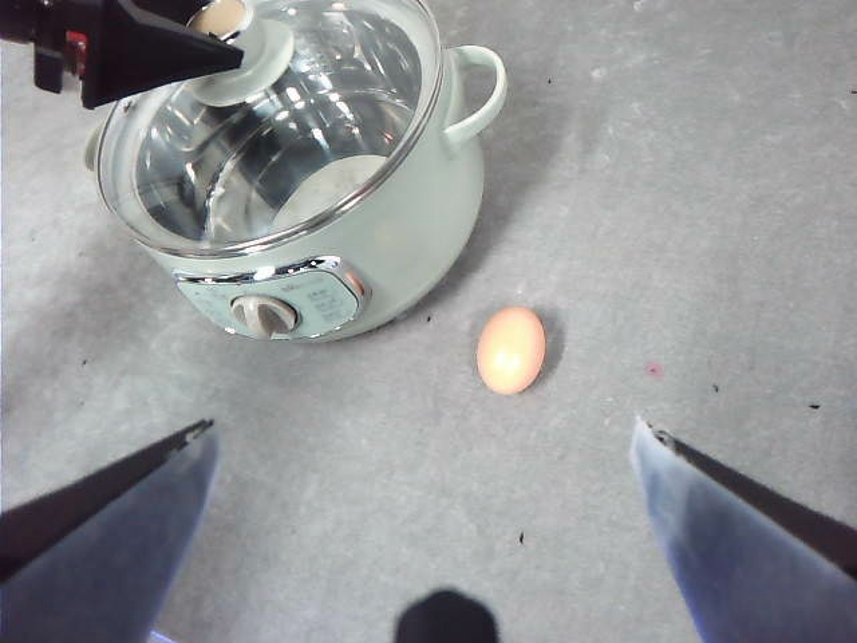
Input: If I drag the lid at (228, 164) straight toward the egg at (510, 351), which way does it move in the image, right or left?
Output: right
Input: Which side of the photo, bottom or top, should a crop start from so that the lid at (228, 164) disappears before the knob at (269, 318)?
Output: top
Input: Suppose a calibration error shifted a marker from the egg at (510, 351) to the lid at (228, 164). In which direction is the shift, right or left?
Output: left
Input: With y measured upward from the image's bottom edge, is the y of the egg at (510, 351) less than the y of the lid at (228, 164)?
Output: yes
